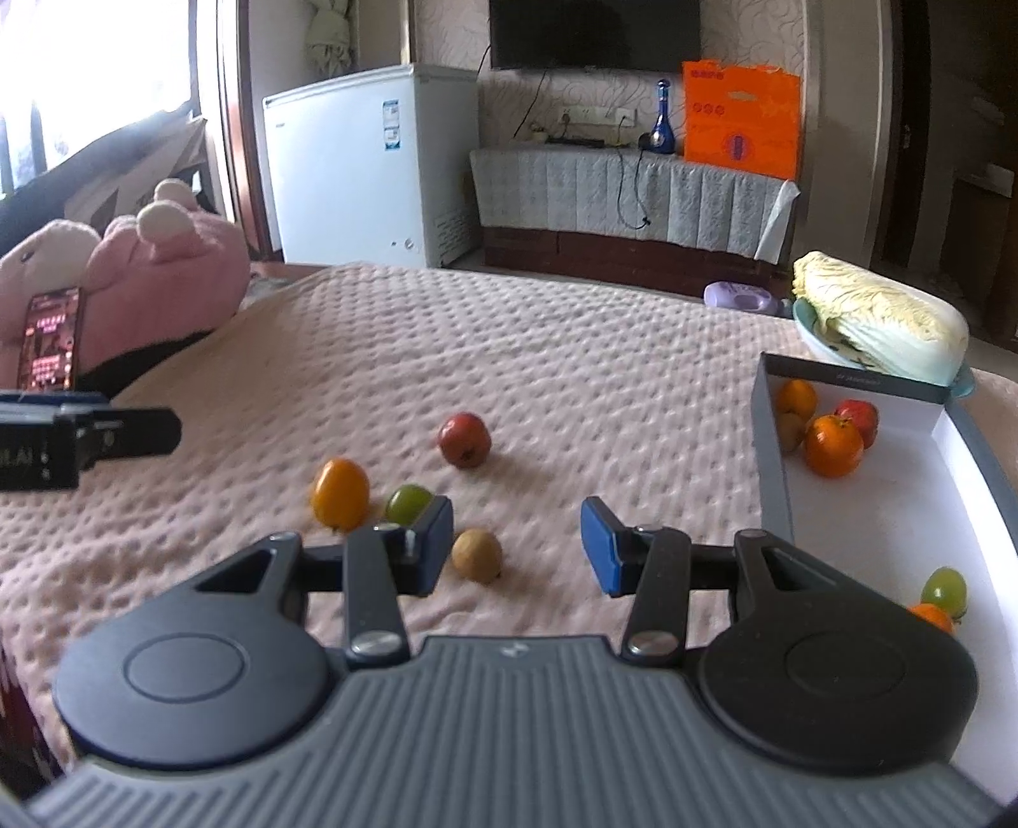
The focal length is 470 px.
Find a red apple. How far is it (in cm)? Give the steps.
Position in the image: (465, 440)
Edges: (450, 417), (479, 465)
Span in pixels = sqrt((479 - 450)^2 + (465 - 417)^2) = 56 px
True span: about 3.3 cm
Distance from the camera = focal length * true span / span in pixels = 470 * 3.3 / 56 = 27.7 cm
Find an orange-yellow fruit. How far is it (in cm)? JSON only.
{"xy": [341, 494], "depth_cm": 22.5}
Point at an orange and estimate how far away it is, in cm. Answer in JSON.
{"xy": [834, 445], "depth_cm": 23.5}
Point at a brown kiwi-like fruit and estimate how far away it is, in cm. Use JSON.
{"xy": [478, 555], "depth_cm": 20.3}
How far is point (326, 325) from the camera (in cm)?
44.5
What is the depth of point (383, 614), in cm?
6.2
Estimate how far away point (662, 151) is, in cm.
165.7
